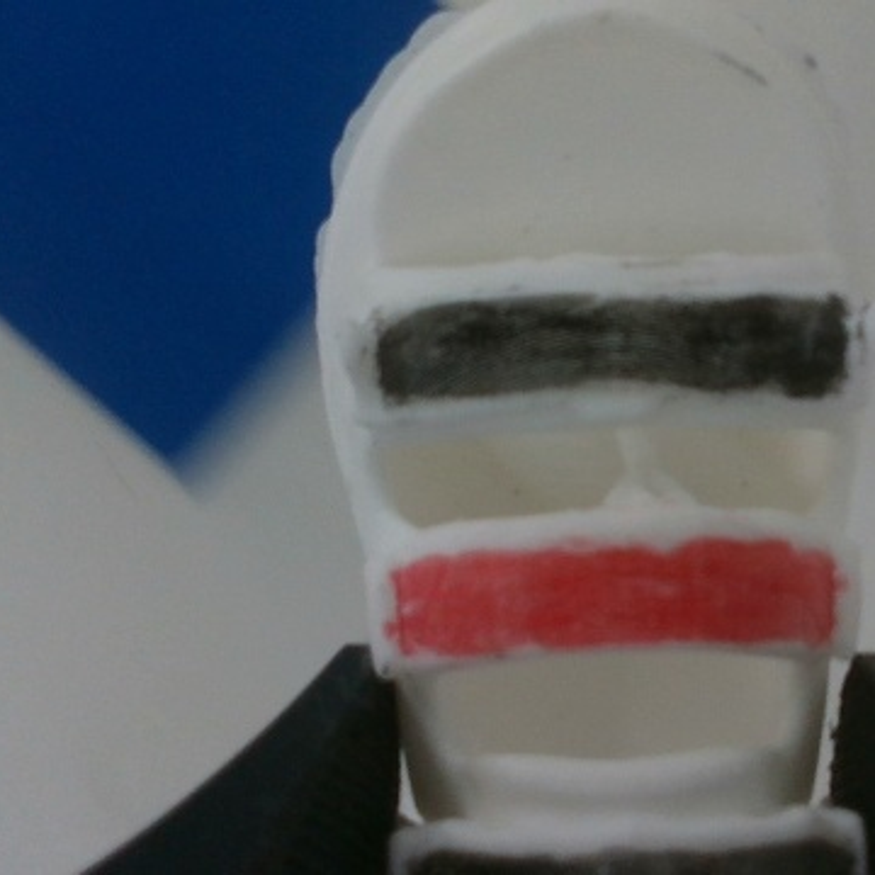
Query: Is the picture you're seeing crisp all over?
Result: No, it looks soft and a bit grainy, with a blurry background.
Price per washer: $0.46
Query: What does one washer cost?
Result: $0.46
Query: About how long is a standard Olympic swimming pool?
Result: 50 metres
Query: vertical gripper-frame offset to the point at <603, 463> (m)? Format: JSON Count up as positive.
Result: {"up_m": 0.037}
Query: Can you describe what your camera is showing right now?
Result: A white, rounded piece with hollow sections and coloured bands across it fills much of the view. Dark parts sit on either side of its lower end. Behind it is a pale surface with a blue, pointed shape at the upper left.
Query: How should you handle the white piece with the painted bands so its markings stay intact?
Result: Gently, without rubbing the bands
